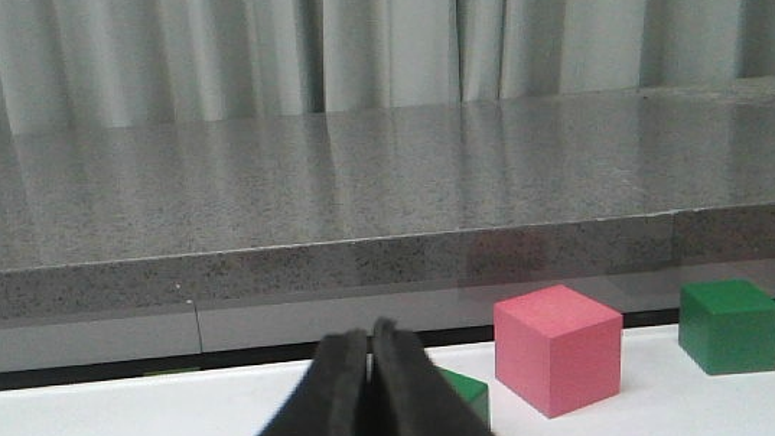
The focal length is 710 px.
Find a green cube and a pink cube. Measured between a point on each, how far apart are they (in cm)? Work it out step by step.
Green cube: pixel (730, 325), depth ≈ 48.6 cm
Pink cube: pixel (557, 350), depth ≈ 45.0 cm
Difference across the image ≈ 12.7 cm
Depth difference = 48.6 - 45.0 = 3.6 cm
Straight-line distance = √(difference across the image² + depth difference²) = √(12.7² + 3.6²) = 13.2 cm
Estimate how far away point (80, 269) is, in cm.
52.5
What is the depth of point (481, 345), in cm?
55.9
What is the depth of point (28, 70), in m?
1.10
